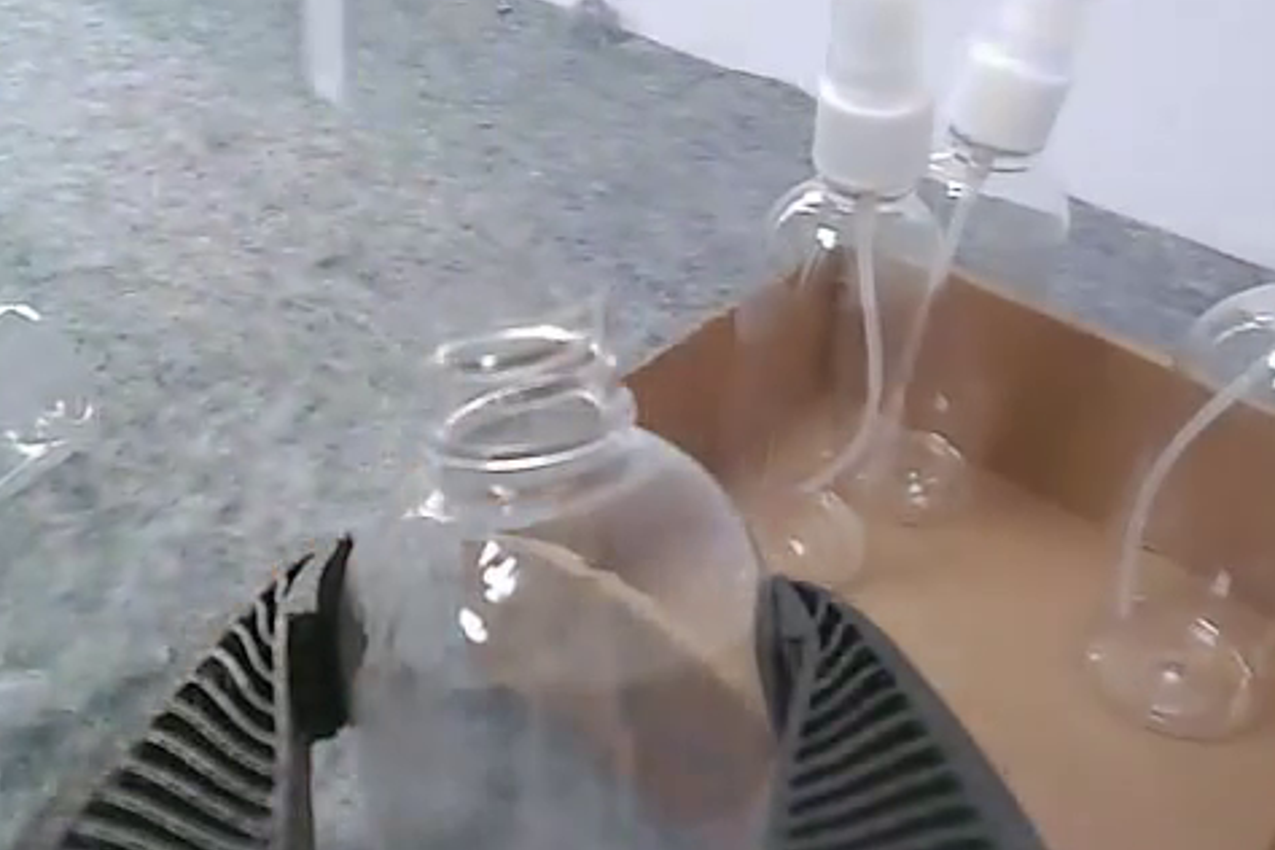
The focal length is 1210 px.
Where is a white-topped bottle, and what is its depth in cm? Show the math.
Location: (851, 243)
Edge pixels: (767, 244), (929, 286)
Size in the image = √((929 − 767)² + (286 − 244)²) = 167 px
Physical size ≈ 3.6 cm
Distance = focal length × physical size / size in the image = 1210 × 3.6 / 167 = 26.1 cm
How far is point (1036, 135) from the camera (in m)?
0.260
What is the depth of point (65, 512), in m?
0.302
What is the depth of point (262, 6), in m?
0.583
